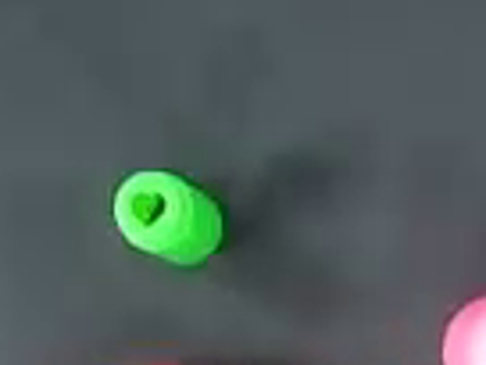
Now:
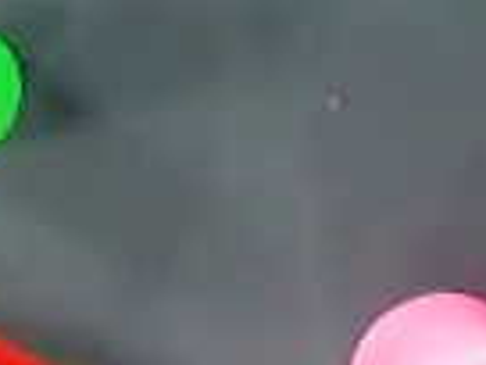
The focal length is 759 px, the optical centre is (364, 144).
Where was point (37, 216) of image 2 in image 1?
[243, 298]
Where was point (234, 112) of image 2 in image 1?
[356, 218]
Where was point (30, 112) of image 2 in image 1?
[229, 236]
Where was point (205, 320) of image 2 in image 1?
[357, 341]
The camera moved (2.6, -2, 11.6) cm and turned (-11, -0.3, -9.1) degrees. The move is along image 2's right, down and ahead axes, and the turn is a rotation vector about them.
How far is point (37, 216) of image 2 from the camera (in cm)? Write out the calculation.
Match in image 1: (243, 298)
Lens distortion: too large to triangulate
Estimated depth ~ 15.4 cm
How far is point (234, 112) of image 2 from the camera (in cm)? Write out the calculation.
Match in image 1: (356, 218)
Lens distortion: small
Corrected for the turn = (356, 218) rotated by (11, 0.3, 9.1) degrees = (360, 71)
Parallax in x = 360 - 234 = 126 px
Pixels from centre = 360 - 364 = -4 px
Depth = (focal length * move right - pixels from centre * move ahead) / parallax = (759 * 2.6 - (-4) * 11.6) / 126 = (1973.4 - (-46.4)) / 126 = 2019.8 / 126 = 16.0 cm
